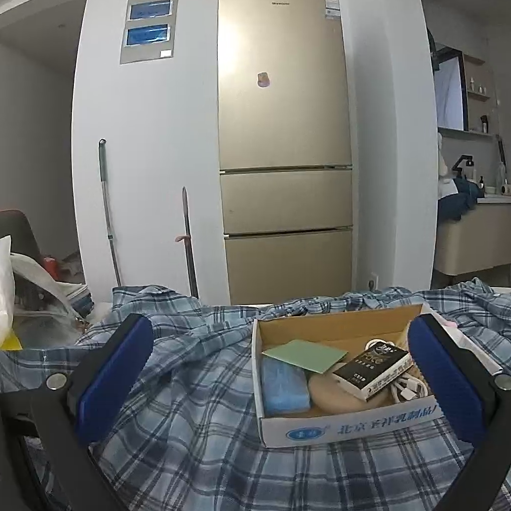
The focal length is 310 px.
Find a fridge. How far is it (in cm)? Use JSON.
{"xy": [282, 86], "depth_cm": 110.1}
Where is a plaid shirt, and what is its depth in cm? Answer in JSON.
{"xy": [183, 454], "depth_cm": 18.7}
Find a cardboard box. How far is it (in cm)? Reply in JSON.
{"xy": [349, 330], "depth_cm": 39.0}
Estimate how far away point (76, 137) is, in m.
1.443
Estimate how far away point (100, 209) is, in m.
1.538
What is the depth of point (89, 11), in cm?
128.8
